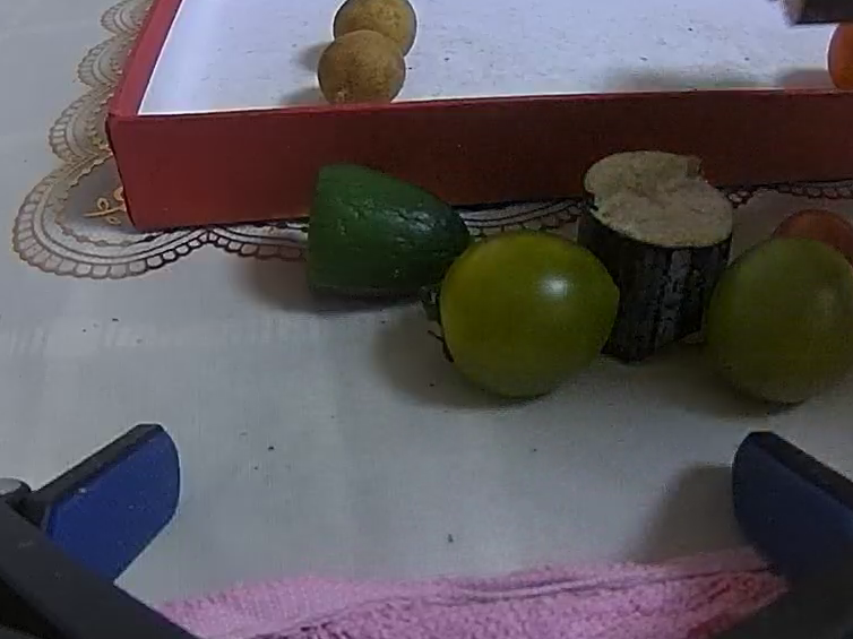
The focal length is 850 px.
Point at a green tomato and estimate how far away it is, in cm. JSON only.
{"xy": [526, 303], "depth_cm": 15.4}
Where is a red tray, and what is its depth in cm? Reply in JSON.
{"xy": [225, 130], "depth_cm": 19.6}
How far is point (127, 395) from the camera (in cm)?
16.4
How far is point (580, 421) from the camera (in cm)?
16.1
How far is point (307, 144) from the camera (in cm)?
20.1
